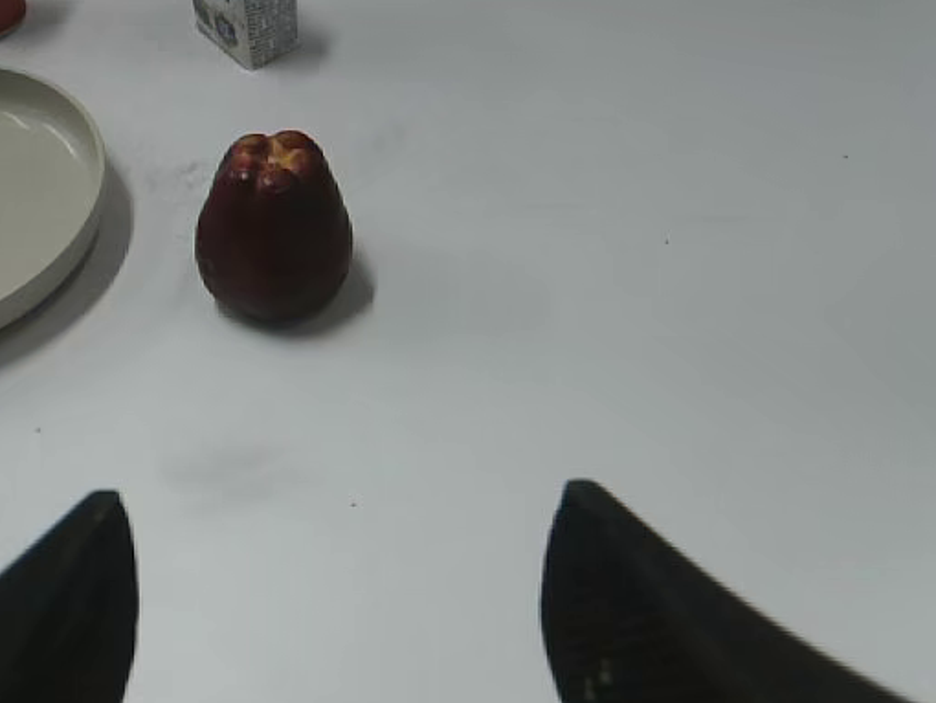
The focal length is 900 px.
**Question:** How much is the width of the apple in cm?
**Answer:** 6.6

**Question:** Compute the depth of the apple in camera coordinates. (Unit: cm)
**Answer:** 37.4

